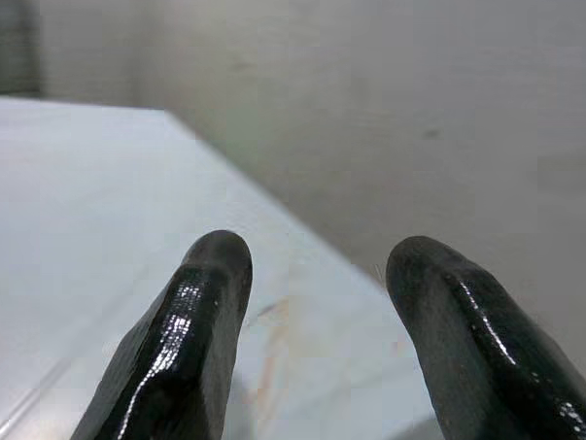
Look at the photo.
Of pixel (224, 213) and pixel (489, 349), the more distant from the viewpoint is pixel (224, 213).
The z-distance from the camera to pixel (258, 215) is 18 in.
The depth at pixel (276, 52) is 33 in.
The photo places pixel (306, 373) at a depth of 10 in.
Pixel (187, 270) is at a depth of 3 in.
